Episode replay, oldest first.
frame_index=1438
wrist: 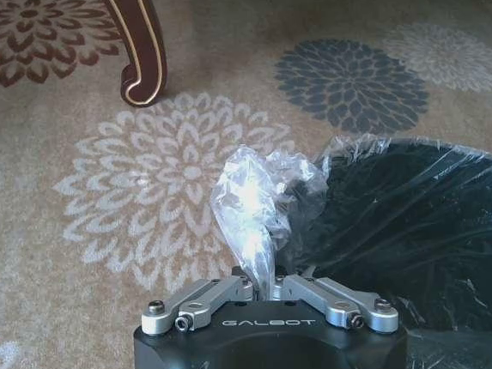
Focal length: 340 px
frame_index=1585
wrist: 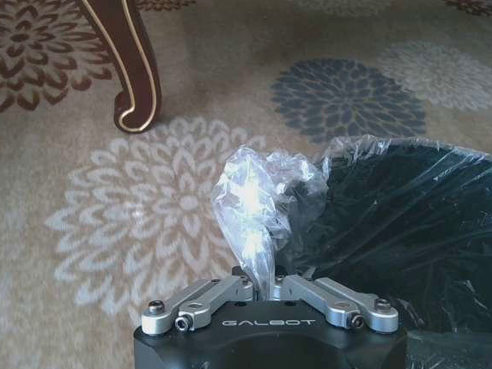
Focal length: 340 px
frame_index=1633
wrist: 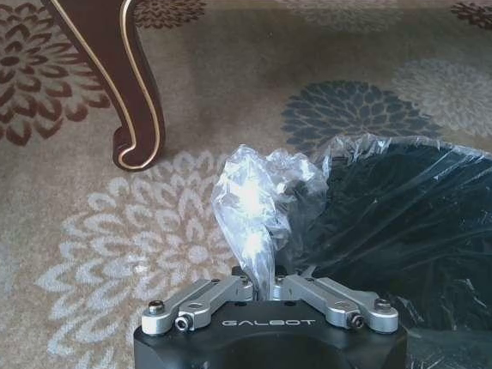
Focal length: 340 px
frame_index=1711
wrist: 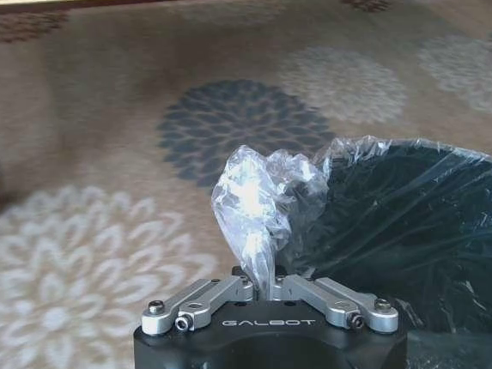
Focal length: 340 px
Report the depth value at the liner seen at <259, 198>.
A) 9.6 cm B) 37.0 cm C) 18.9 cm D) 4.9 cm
C
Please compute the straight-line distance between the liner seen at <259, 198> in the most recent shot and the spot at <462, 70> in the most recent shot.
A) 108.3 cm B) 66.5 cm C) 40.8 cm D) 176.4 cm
A
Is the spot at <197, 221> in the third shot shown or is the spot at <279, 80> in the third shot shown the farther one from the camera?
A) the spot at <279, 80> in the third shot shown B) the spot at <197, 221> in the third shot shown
A
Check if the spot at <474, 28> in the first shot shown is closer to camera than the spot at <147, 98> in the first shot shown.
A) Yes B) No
B
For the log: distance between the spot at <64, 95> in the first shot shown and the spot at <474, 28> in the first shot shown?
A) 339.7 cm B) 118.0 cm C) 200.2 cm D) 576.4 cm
B
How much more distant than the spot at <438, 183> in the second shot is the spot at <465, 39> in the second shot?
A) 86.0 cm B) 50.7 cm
A
